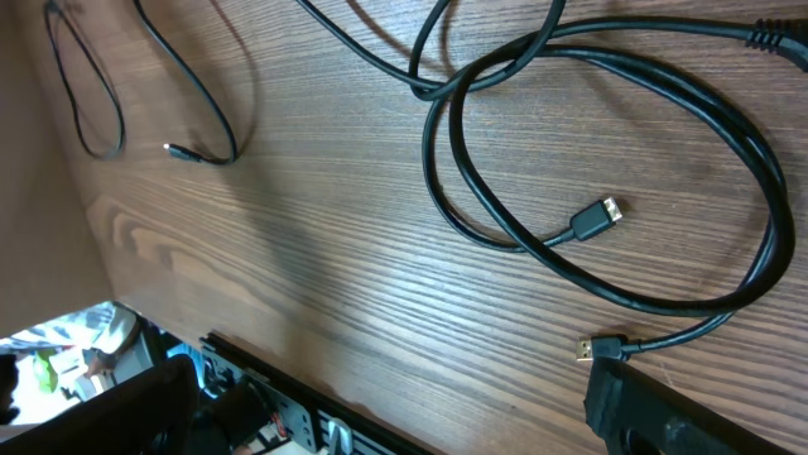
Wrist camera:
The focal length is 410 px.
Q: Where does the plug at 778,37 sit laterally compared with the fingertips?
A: 14.3 cm to the right
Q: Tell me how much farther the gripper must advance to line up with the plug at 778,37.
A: about 9.9 cm
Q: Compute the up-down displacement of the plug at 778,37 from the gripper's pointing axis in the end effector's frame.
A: 7.2 cm up
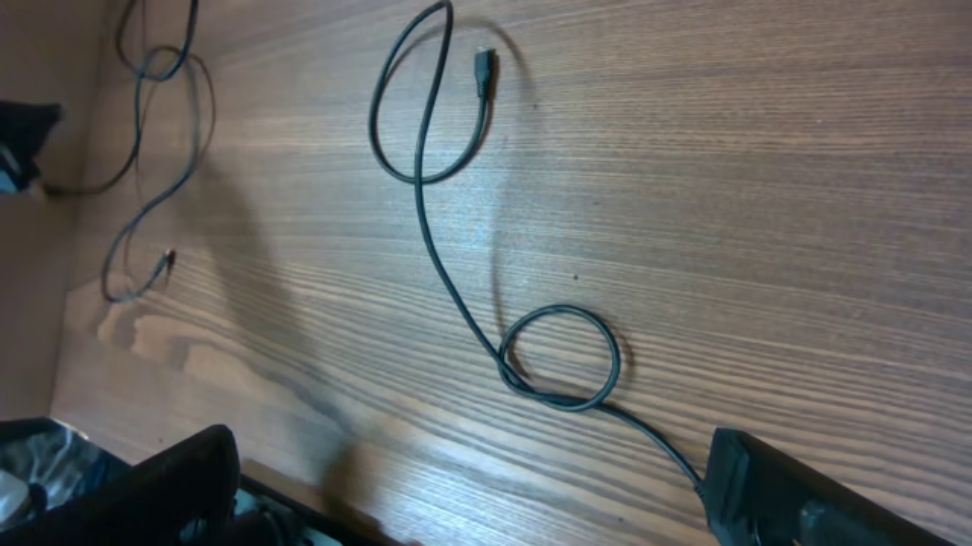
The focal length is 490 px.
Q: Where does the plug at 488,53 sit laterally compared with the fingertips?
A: 0.3 cm to the right
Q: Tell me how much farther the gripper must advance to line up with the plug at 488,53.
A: about 37.2 cm
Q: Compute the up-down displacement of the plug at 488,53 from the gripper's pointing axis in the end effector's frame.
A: 6.7 cm up
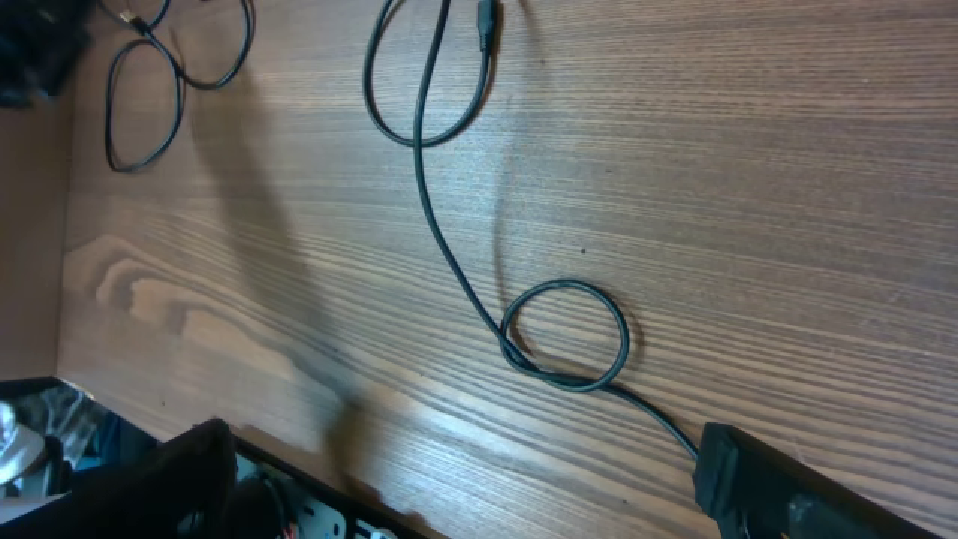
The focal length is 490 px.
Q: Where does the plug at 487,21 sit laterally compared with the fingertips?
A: 0.7 cm to the right
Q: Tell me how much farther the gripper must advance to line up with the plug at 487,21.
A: about 33.5 cm
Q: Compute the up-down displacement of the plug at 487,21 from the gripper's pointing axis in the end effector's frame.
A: 8.9 cm up
